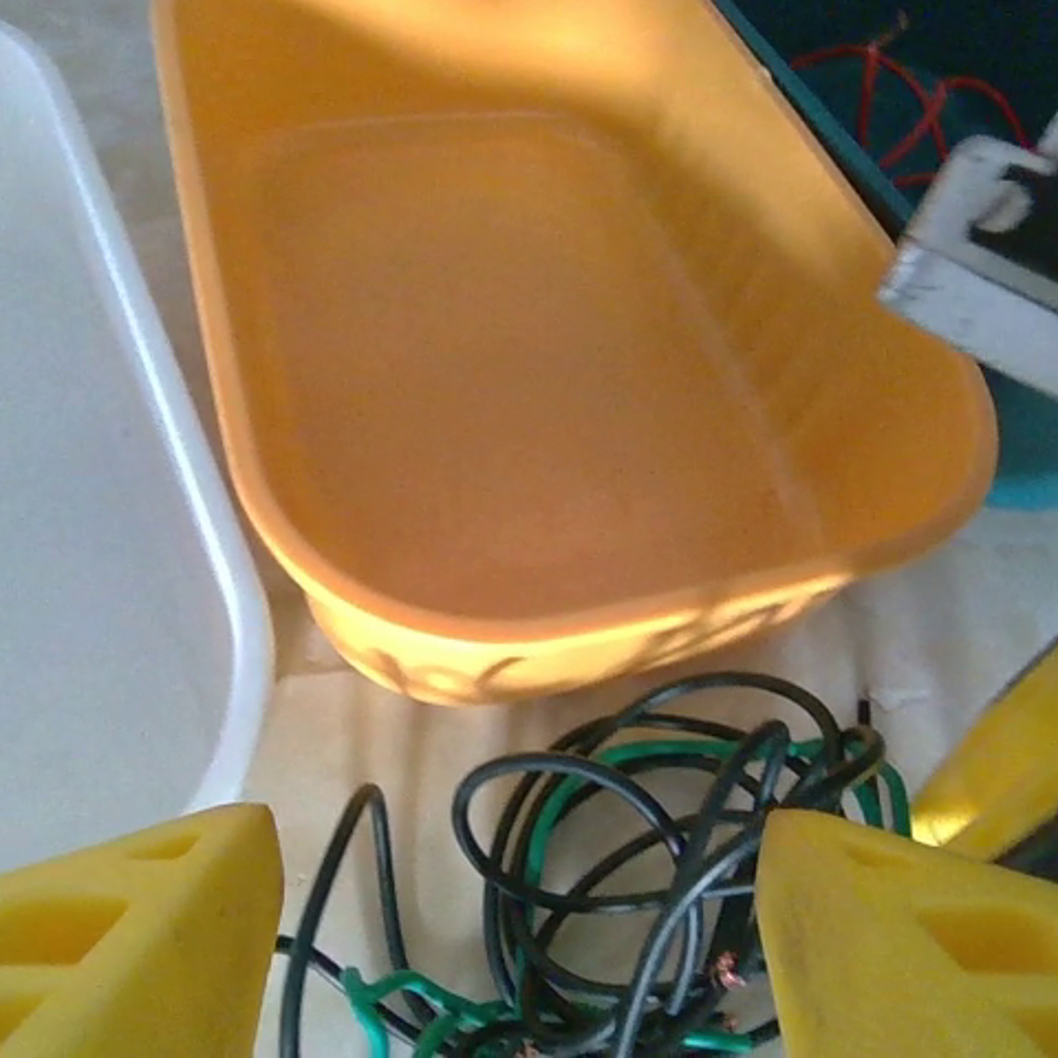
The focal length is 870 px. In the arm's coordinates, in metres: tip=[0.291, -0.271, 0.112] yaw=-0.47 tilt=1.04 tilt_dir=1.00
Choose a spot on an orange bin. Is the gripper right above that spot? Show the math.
Orange bin: pixel (578, 406)
Going straight down, the gripper lands at: (433, 968)
Gap right in the picture ≈ 0.033 m
Gap up in the picture ≈ 0.149 m
Picture right, in the arm's axes = (cos(yaw), sin(yaw)) = (cos(-0.47), sin(-0.47)) = (0.892, -0.453)
Picture up, in the arm's axes = (-sin(yaw), cos(yaw)) = (0.453, 0.892)
Move = gap right · picture right + gap up · picture up = 0.033 · (0.892, -0.453) + 0.149 · (0.453, 0.892) = (0.097, 0.118) m
Target = tip + move = (0.291, -0.271) + (0.097, 0.118) = (0.388, -0.153) m
Length of the move = √(0.097² + 0.118²) = 0.153 m
Lined up (within 0.02 m)? 0.153 ≥ 0.02, so no
